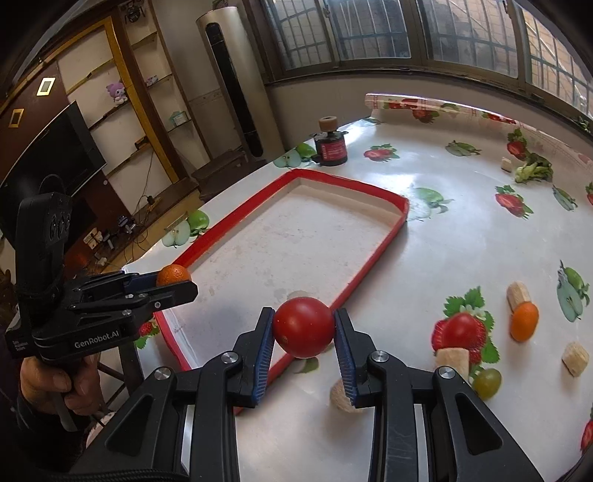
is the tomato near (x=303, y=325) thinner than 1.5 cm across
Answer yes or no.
No.
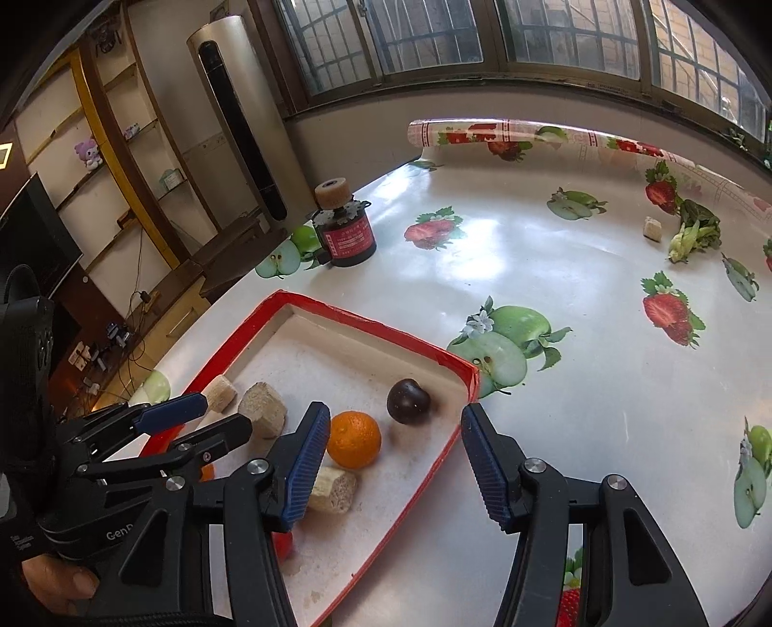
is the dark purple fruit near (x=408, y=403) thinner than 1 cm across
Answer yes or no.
No.
